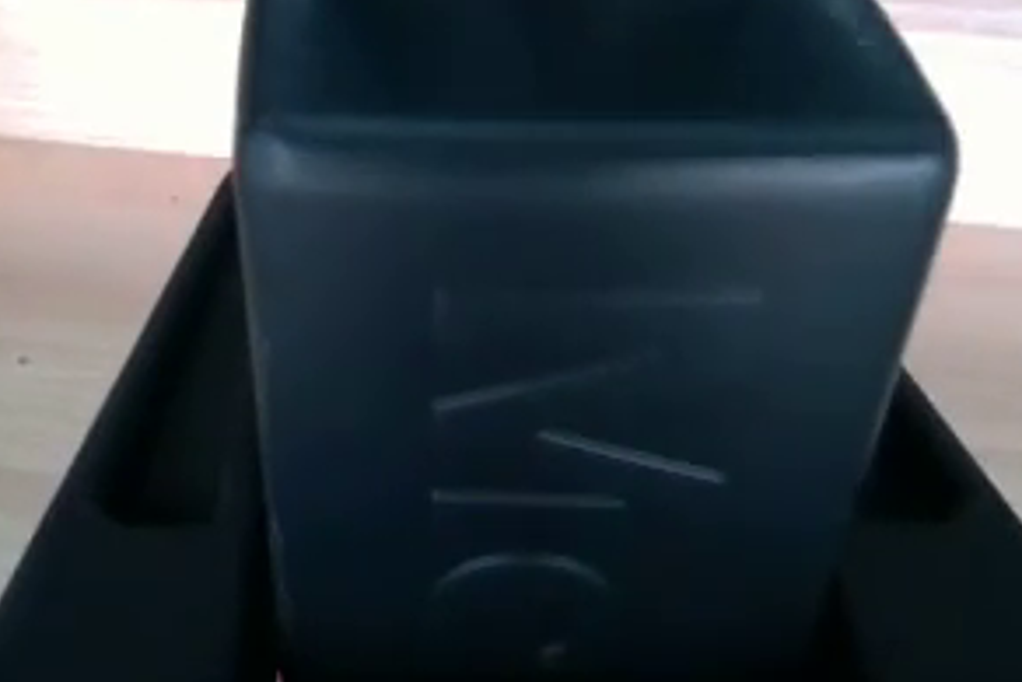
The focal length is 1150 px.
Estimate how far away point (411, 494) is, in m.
0.068
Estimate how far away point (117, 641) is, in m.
0.070
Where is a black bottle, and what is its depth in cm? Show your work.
Pixel: (600, 141)
Edge pixels: (239, 164), (953, 164)
Size in pixels = 953 - 239 = 714 px
Physical size ≈ 3.6 cm
Distance = focal length · physical size / size in pixels = 1150 · 3.6 / 714 = 5.8 cm
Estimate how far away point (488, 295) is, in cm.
6.0
